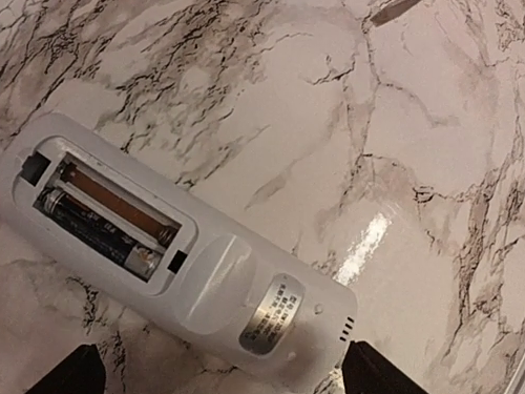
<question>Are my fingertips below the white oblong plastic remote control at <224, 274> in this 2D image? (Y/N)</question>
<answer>Y.</answer>
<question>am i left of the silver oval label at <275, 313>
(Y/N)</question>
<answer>Y.</answer>
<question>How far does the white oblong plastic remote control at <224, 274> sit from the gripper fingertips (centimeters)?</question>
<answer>About 2.9 centimeters.</answer>
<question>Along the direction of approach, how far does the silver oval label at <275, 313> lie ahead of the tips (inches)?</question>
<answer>About 0.7 inches.</answer>
